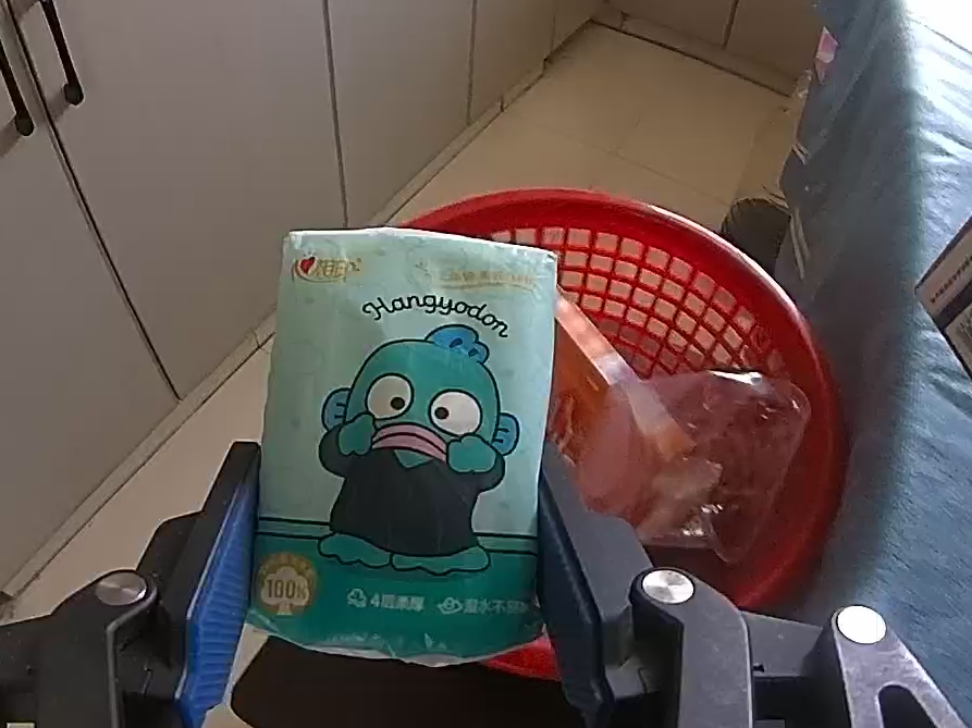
Which way, right or left, should the red basket near (x=679, y=300) be shifted to be centred horizontally in the image?
=> left
Is the teal tissue pack narrow enough to fit between fingers with a 3 centimetres opening? Answer yes or no.
=> no
Locate the teal tissue pack first; is the red basket near (x=679, y=300) on its left or right side in the image?
=> right
Would carrying the red basket near (x=679, y=300) to the teal tissue pack move it farther from the camera or closer to the camera?
=> closer
